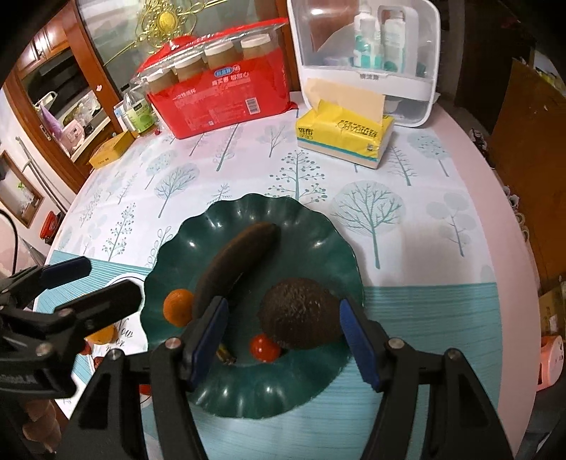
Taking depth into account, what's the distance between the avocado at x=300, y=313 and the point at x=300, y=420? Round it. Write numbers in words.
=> Eleven centimetres
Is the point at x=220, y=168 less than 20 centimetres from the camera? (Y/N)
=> N
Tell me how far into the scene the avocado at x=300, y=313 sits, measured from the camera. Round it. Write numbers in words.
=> Fifteen centimetres
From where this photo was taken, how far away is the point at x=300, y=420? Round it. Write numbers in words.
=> Fifteen centimetres
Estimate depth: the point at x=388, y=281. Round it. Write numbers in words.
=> Twenty centimetres
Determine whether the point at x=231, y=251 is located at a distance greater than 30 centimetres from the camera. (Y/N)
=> N
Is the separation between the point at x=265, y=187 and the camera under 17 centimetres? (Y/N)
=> N
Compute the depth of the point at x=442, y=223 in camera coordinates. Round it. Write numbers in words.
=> Twenty-two centimetres
